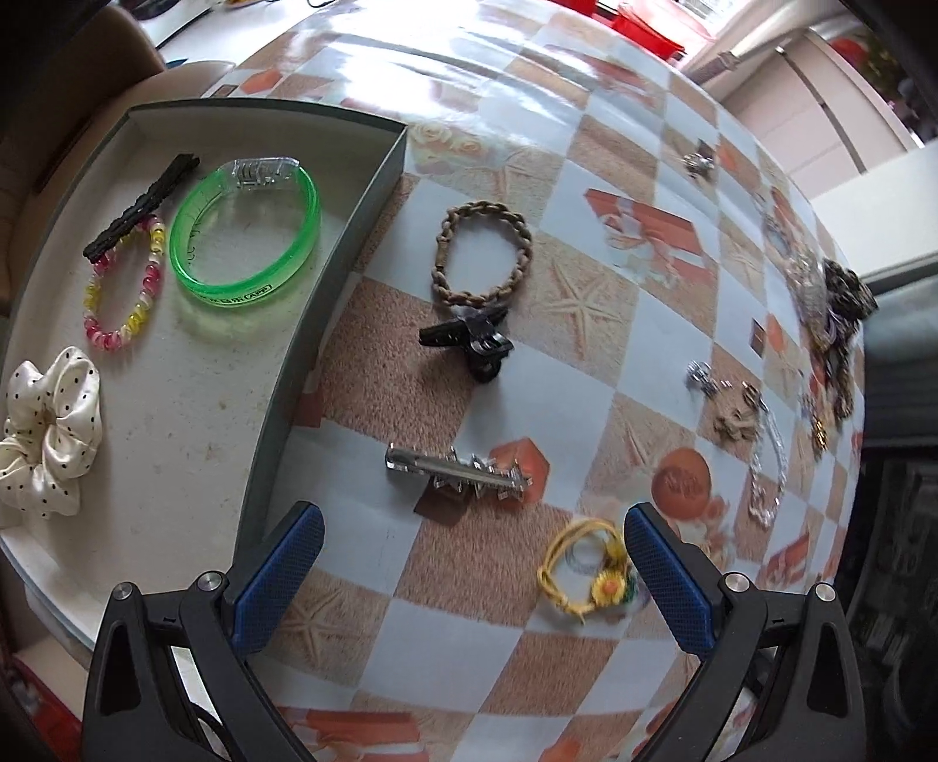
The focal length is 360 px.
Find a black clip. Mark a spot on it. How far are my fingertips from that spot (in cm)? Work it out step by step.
Where the fingertips would meet: pixel (472, 495), depth: about 13.1 cm
Black clip: pixel (473, 332), depth: about 14.2 cm
Ahead = object depth - fingertip depth = 14.2 - 13.1 = 1.1 cm
Right of the fingertips: about 0.1 cm
Down from the fingertips: about -6.2 cm
Total distance = sqrt(ahead^2 + right^2 + down^2) = sqrt(1.1^2 + 0.1^2 + (-6.2)^2) = 6.3 cm
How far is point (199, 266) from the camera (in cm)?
12.7
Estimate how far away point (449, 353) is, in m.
0.156
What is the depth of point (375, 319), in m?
0.150
